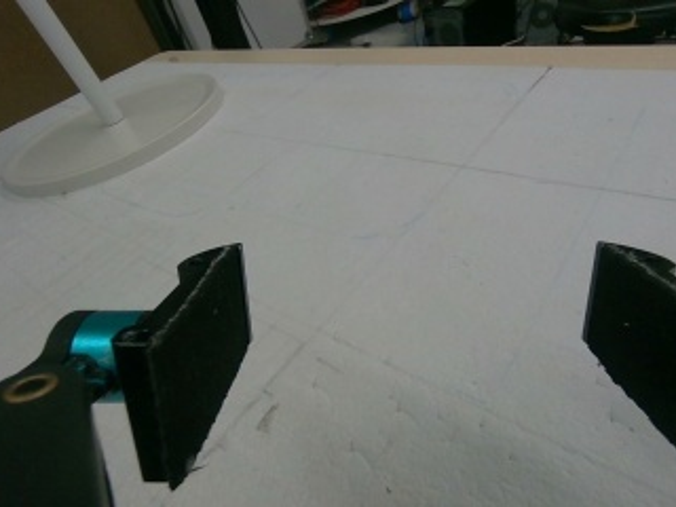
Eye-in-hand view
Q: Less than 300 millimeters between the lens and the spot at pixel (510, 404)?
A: Yes
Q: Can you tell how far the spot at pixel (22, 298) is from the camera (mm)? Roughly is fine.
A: 277
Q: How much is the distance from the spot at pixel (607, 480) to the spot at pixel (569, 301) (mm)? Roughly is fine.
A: 64
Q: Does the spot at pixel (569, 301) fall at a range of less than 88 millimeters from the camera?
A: No
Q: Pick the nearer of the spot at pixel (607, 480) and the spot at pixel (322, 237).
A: spot at pixel (607, 480)
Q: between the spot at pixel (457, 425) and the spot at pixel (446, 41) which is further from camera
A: spot at pixel (446, 41)
